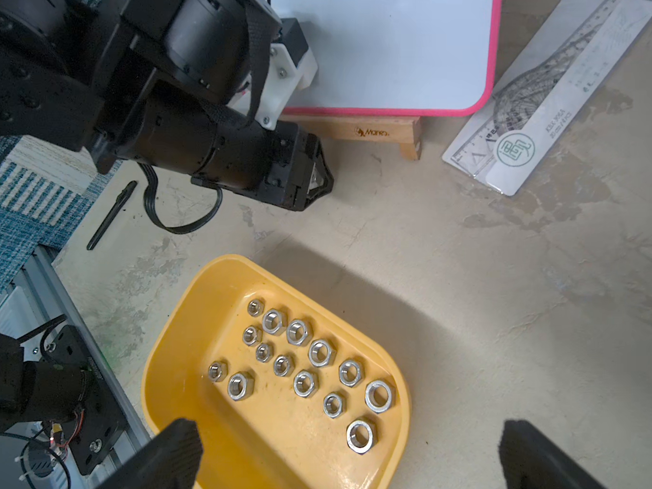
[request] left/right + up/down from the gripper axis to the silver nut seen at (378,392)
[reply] right: 2.5 centimetres, then down: 14.3 centimetres
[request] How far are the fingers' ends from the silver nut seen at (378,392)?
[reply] 20.7 centimetres
